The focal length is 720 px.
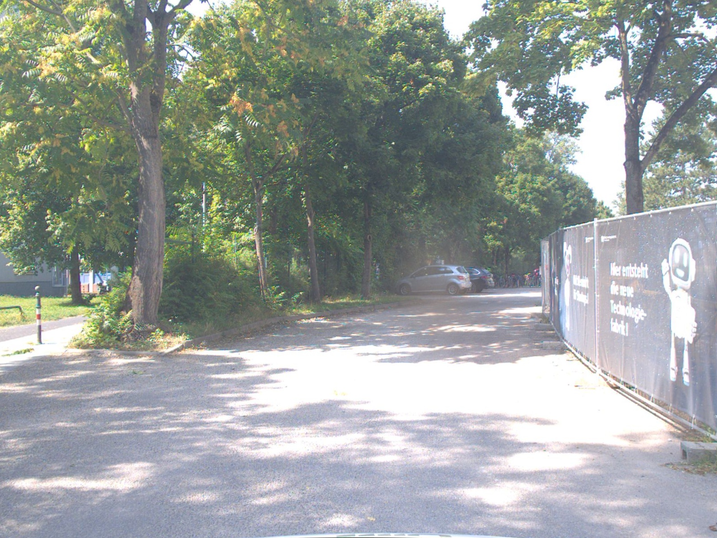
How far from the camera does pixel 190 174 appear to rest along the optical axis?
14835 millimetres

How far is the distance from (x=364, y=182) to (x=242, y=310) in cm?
987

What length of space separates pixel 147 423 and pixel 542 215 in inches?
2291

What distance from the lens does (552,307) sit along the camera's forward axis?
641 inches

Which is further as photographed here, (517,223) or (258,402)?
(517,223)

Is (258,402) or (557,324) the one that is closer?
(258,402)

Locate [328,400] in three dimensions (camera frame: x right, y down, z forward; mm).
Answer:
(-349, 1454, 8428)

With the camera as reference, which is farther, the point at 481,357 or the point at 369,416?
the point at 481,357

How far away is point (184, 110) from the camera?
15563 millimetres

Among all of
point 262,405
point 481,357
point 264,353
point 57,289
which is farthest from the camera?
point 57,289

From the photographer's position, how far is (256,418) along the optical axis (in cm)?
741

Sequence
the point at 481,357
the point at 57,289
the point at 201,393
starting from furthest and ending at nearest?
the point at 57,289, the point at 481,357, the point at 201,393

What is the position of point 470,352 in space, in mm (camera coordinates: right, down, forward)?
(1909, 1360, 12359)

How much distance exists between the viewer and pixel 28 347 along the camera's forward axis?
43.1ft

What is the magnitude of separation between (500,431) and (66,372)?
678 cm

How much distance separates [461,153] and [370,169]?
481cm

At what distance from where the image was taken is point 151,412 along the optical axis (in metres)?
7.69

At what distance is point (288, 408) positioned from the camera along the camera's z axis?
26.1 ft

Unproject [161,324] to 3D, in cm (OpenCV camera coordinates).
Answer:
(-357, 96, 1313)

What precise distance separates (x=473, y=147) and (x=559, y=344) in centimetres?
1466

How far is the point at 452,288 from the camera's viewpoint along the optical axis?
128ft

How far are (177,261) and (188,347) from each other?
308cm

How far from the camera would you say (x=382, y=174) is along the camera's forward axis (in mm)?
24857
